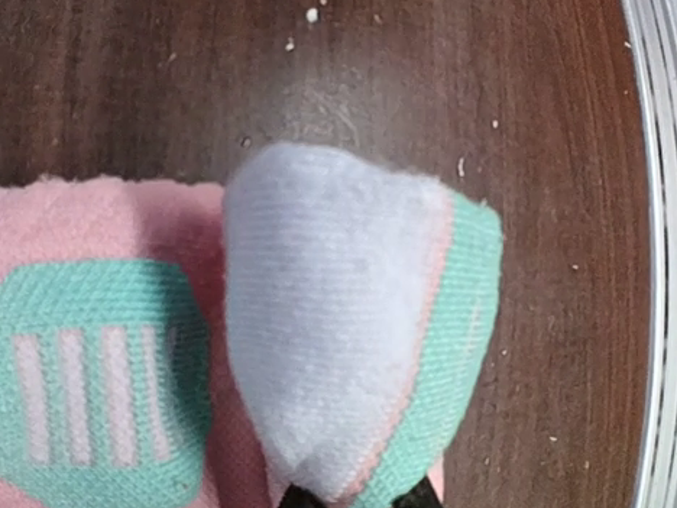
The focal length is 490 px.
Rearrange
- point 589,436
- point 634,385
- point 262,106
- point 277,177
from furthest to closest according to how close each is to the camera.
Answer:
point 634,385, point 589,436, point 262,106, point 277,177

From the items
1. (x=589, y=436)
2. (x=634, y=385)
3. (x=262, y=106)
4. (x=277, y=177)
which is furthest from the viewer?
(x=634, y=385)

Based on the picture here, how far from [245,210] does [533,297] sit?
120mm

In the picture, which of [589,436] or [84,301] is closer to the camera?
[84,301]

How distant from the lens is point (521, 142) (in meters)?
0.155

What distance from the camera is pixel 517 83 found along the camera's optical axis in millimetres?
156

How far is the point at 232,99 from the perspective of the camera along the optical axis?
105 mm

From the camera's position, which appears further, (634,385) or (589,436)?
(634,385)

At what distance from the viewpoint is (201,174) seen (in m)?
0.101

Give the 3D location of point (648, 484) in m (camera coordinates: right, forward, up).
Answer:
(0.166, 0.206, -0.126)

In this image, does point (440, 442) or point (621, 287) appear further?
point (621, 287)

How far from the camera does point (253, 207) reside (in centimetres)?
6.4

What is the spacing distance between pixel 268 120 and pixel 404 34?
0.174 feet

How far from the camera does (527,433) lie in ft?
0.499

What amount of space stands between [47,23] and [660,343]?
27.6 cm

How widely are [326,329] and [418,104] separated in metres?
0.090

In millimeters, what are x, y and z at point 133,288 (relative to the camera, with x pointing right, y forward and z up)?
(-33, 73, -6)

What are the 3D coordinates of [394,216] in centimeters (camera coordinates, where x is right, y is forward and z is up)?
(0.7, 6.4, 0.5)

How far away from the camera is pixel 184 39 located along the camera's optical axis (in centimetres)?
9.9

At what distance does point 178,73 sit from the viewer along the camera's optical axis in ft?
0.323

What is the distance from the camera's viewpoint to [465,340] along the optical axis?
7.6cm

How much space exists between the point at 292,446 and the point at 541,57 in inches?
6.52

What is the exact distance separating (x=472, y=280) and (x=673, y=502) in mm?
286
